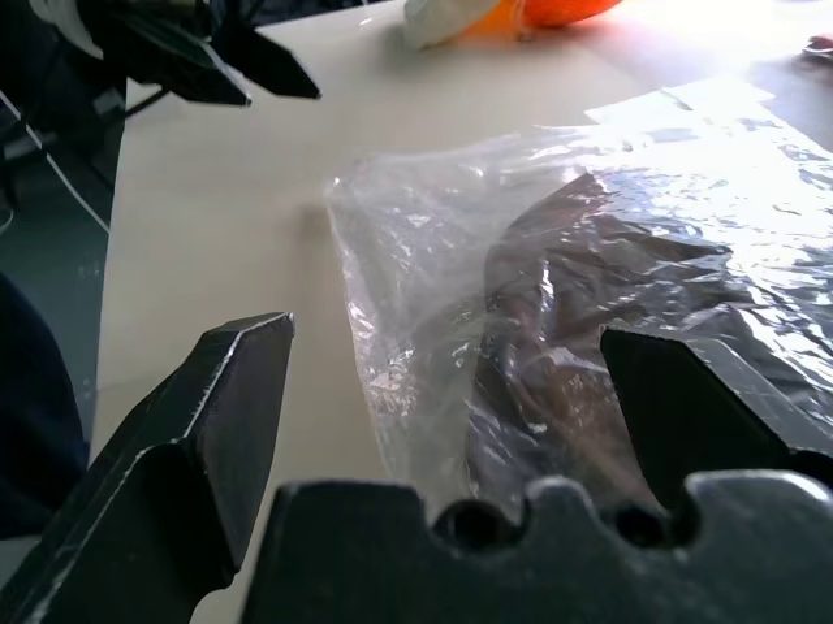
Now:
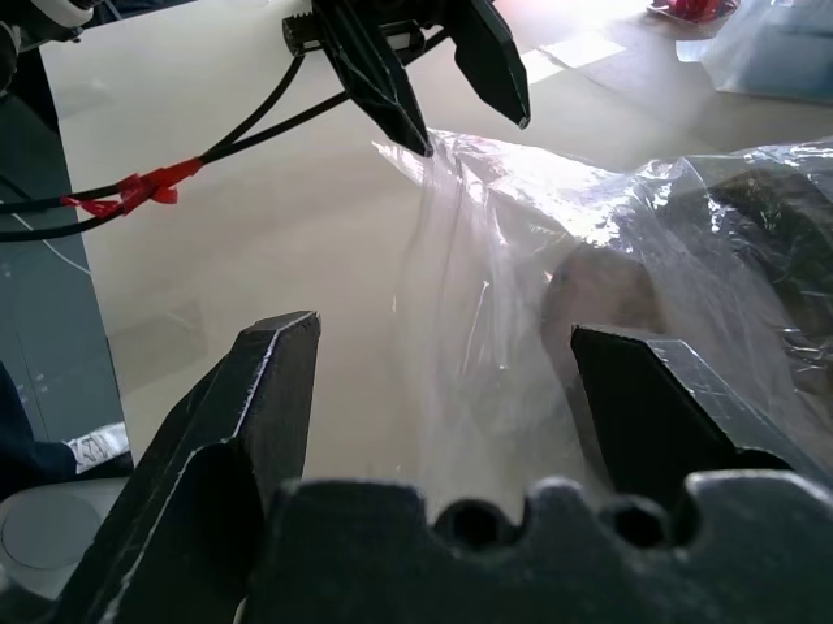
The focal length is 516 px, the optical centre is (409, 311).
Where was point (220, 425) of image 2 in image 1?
on the gripper
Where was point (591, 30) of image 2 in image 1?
[726, 72]
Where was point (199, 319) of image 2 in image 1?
hidden
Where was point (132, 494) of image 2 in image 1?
on the gripper
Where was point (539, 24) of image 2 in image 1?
[660, 61]
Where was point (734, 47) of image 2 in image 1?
out of view
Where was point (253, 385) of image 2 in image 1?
on the gripper
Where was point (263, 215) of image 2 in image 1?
[301, 257]
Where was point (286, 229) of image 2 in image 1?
[325, 279]
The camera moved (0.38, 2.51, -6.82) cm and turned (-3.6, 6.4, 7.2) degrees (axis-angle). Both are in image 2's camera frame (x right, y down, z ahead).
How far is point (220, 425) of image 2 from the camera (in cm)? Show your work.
Match in image 1: it moves with the camera, so can't triangulate
Depth: about 6.1 cm
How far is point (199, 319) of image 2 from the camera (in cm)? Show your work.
Match in image 1: hidden, so can't triangulate
Depth: about 26.5 cm
